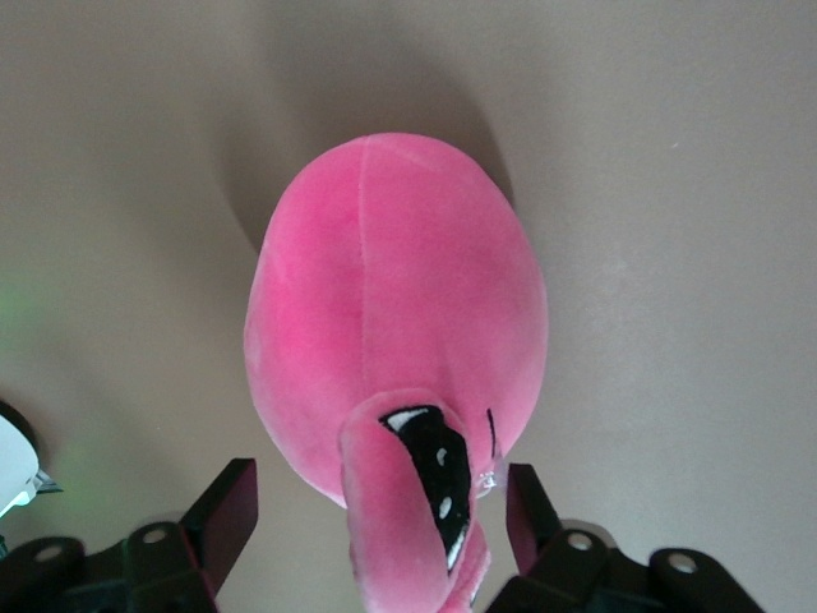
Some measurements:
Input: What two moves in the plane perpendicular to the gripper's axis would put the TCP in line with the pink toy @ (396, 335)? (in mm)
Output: right: 5 millimetres, then up: 54 millimetres
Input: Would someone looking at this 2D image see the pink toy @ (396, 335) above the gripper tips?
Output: yes
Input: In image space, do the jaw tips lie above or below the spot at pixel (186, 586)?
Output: above
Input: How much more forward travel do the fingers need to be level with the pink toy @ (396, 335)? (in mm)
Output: 7 millimetres
